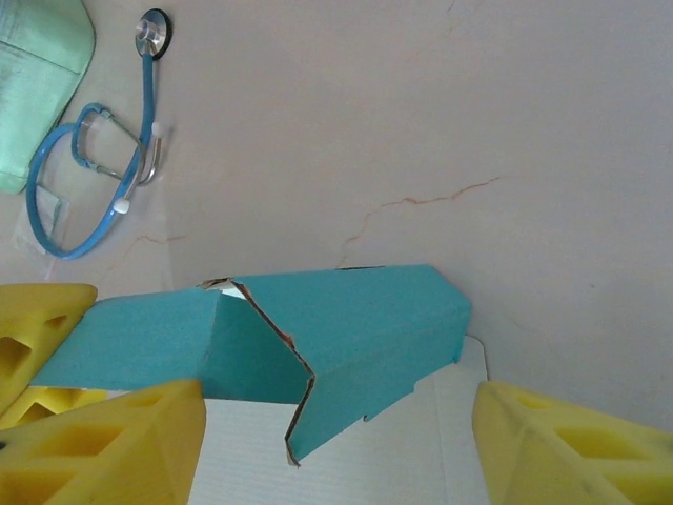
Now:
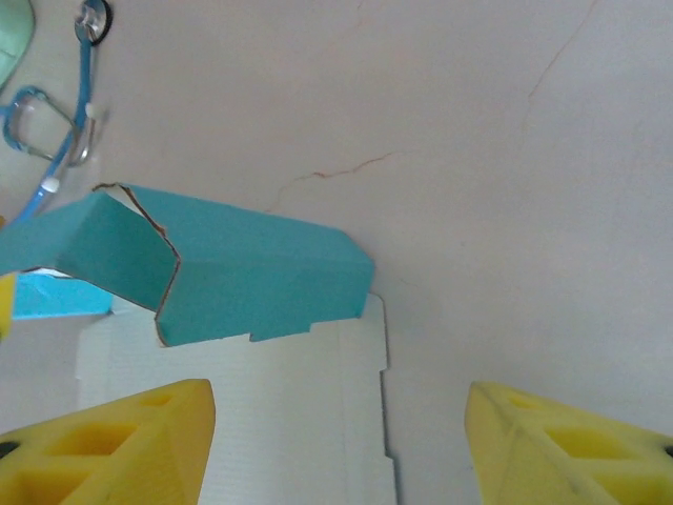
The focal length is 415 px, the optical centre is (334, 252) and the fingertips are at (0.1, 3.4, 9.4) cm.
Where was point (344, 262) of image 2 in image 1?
[445, 313]
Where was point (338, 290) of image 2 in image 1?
[439, 343]
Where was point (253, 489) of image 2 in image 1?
out of view
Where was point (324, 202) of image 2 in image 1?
[417, 231]
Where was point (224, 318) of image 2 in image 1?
[346, 412]
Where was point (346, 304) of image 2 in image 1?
[446, 353]
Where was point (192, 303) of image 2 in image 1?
[322, 412]
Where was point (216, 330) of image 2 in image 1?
[338, 426]
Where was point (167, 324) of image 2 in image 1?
[298, 440]
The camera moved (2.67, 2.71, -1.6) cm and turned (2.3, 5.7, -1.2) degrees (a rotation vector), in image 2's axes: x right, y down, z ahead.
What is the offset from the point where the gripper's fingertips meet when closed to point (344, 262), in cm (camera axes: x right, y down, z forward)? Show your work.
Match in image 1: (445, 313)
Lens distortion: small
With the camera's turn undone = (445, 313) rotated by (-2.3, -5.7, 1.2) degrees = (401, 331)
Shift in y = 331 − 262 = 69 px
Pixels from centre = 331 − 252 = 79 px
Depth = (focal length × move down − pixels from centre × move ahead) ÷ shift = (415 × 2.71 − 79 × (-1.6)) ÷ 69 = (1124.65 − (-126.4)) ÷ 69 = 1251.05 ÷ 69 = 18.1 cm
Right of the camera = (x − centre x) × depth ÷ focal length = (344 − 334) × 18.1 ÷ 415 = 0.4 cm
Down from the camera = (y − centre y) × depth ÷ focal length = (262 − 252) × 18.1 ÷ 415 = 0.4 cm
From the fingertips = (right, down, depth) − fingertips = (0.4, 0.4, 18.1) − (0.1, 3.4, 9.4) = (0.3, -3.0, 8.7) cm
Is that point where the fingertips would close? no
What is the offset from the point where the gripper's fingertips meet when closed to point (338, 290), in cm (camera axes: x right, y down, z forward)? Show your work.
Match in image 1: (439, 343)
Lens distortion: small
With the camera's turn undone = (439, 343) rotated by (-2.3, -5.7, 1.2) degrees = (395, 360)
Shift in y = 360 − 290 = 70 px
Pixels from centre = 360 − 252 = 108 px
Depth = (focal length × move down − pixels from centre × move ahead) ÷ shift = (415 × 2.71 − 108 × (-1.6)) ÷ 70 = (1124.65 − (-172.8)) ÷ 70 = 1297.45 ÷ 70 = 18.5 cm
Right of the camera = (x − centre x) × depth ÷ focal length = (338 − 334) × 18.5 ÷ 415 = 0.2 cm
Down from the camera = (y − centre y) × depth ÷ focal length = (290 − 252) × 18.5 ÷ 415 = 1.7 cm
From the fingertips = (right, down, depth) − fingertips = (0.2, 1.7, 18.5) − (0.1, 3.4, 9.4) = (0.1, -1.7, 9.1) cm
Is that point where the fingertips would close? no
